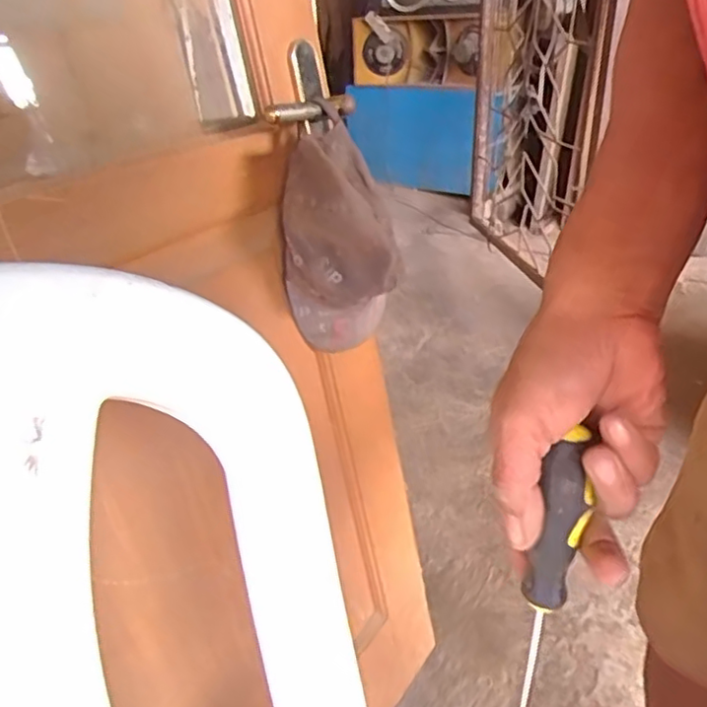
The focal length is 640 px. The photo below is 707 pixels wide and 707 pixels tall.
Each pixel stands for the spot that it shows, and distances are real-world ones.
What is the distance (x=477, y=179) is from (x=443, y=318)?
71.1cm

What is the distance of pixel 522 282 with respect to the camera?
7.801ft

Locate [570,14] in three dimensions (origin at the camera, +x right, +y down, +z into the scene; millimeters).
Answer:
(615, -962, 1745)

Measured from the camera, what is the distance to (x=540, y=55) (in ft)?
6.157

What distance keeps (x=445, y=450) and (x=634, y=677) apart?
2.121 feet

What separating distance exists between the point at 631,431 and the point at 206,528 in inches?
18.00

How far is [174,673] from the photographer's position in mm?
644

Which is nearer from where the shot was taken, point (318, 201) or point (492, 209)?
point (318, 201)

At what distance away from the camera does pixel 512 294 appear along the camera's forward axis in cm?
234.3

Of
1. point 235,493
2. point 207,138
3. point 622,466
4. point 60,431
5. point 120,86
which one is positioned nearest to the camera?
point 60,431

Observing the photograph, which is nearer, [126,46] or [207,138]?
[126,46]

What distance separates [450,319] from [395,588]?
132.7cm

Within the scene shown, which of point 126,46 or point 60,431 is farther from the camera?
point 126,46

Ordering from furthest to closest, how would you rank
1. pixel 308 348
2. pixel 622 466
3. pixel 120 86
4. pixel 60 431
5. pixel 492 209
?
pixel 492 209 > pixel 308 348 > pixel 120 86 > pixel 622 466 > pixel 60 431

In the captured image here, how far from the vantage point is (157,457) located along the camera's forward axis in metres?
0.583

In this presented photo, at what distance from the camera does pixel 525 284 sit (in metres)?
2.374

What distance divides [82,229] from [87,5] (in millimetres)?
208

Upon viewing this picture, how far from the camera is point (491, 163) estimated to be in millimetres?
2500

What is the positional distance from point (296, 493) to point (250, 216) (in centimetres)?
36.7

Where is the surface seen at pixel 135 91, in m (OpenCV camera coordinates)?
(-0.201, -0.242, 0.564)

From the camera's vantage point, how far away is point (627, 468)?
1.012 ft

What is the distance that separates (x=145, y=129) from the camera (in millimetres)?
568

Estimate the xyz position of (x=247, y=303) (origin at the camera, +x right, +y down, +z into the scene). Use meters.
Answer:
(-0.117, -0.057, 0.701)
